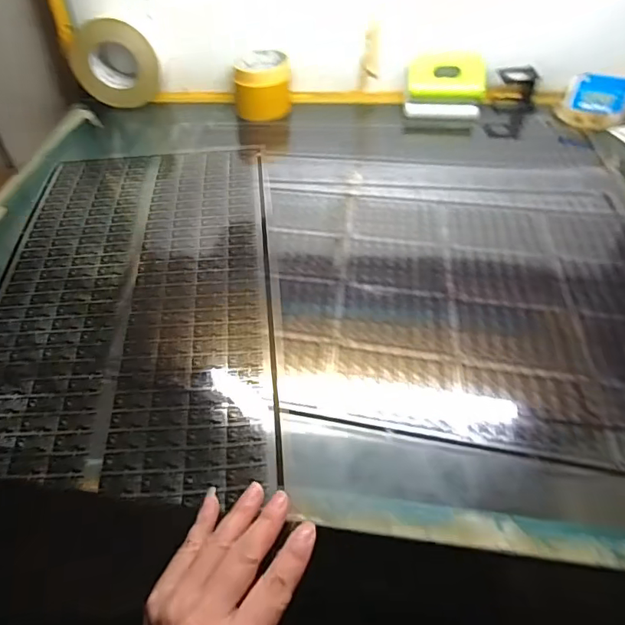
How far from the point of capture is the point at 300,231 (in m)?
0.549

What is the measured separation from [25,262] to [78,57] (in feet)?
1.358

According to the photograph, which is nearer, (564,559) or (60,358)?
(564,559)

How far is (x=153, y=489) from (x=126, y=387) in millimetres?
89

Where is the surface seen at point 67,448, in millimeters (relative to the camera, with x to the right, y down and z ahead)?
(-196, 107, 382)

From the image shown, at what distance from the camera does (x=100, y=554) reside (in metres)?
0.401

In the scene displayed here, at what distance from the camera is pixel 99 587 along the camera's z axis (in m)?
0.395

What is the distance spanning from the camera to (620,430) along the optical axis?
42.2cm

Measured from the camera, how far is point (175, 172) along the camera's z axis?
609mm

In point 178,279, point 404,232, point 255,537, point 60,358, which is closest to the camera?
point 255,537

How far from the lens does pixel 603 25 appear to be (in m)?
0.850

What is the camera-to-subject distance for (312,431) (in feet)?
1.321

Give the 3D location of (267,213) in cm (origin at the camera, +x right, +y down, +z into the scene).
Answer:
(-5.4, -11.6, 56.0)

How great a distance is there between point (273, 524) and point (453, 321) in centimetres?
24.9

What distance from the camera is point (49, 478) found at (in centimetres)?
37.2

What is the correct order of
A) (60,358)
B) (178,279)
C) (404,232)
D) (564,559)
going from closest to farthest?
(564,559), (60,358), (178,279), (404,232)

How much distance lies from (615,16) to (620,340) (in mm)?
659

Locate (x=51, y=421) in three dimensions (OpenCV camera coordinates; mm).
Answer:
(-216, 90, 393)

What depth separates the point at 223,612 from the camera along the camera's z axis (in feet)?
0.918

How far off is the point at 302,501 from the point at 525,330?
24.9 centimetres

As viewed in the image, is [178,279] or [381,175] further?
[381,175]

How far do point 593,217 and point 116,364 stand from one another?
52.7cm

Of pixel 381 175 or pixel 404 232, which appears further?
pixel 381 175
